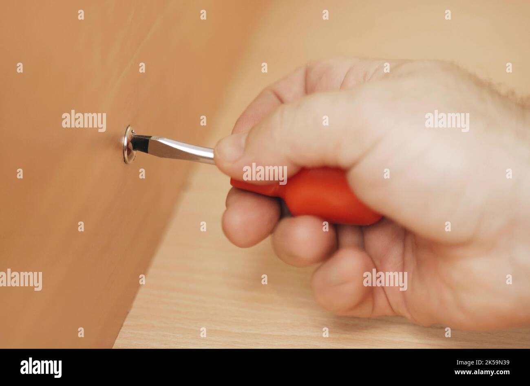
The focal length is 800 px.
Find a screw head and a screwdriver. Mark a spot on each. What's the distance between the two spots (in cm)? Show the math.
Screw head: at (129, 145), depth ≈ 37.5 cm
Screwdriver: at (295, 194), depth ≈ 37.6 cm
Offset in the image plane ≈ 8.1 cm
Depth offset = 37.6 − 37.5 = 0.1 cm
Distance = √(offset in the image plane² + depth offset²) = √(8.1² + 0.1²) = 8.1 cm
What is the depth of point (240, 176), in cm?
37.7
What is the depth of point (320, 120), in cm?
35.2
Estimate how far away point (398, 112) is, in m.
0.348
